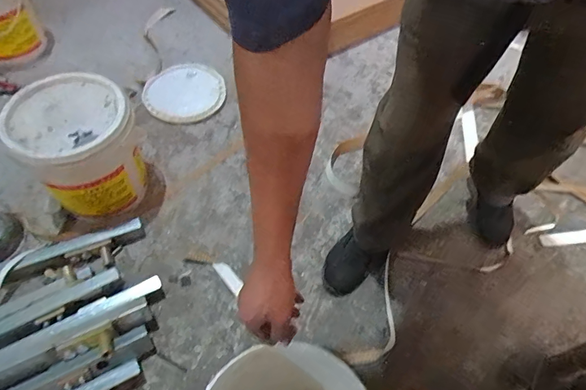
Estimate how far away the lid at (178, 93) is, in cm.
137.0
